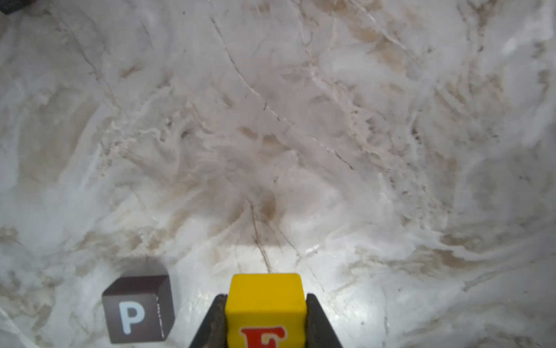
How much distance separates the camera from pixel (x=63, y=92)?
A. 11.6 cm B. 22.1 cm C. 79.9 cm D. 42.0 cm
A
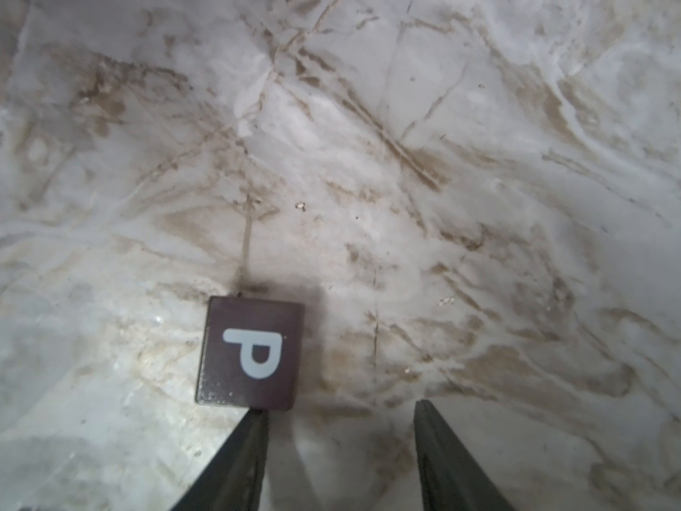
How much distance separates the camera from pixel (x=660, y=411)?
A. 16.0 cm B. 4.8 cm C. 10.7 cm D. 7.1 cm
C
